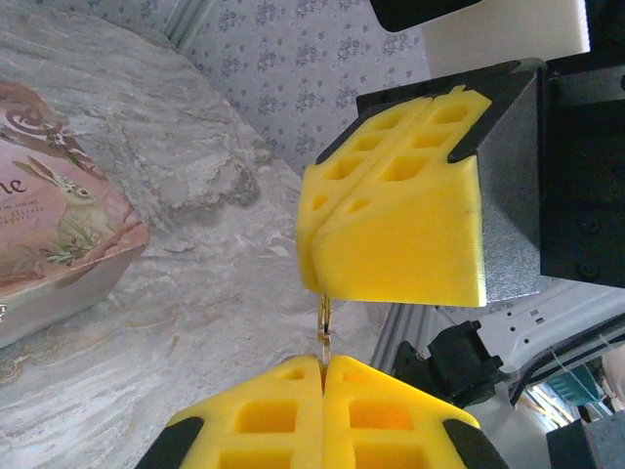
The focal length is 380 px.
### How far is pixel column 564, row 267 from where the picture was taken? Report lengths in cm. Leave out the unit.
11.8

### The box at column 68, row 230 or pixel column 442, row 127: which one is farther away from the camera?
box at column 68, row 230

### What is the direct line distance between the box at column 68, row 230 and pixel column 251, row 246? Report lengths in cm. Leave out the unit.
27.6

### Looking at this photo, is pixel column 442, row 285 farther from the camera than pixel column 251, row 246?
no

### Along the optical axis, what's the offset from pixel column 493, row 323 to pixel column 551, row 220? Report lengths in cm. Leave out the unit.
-33.2

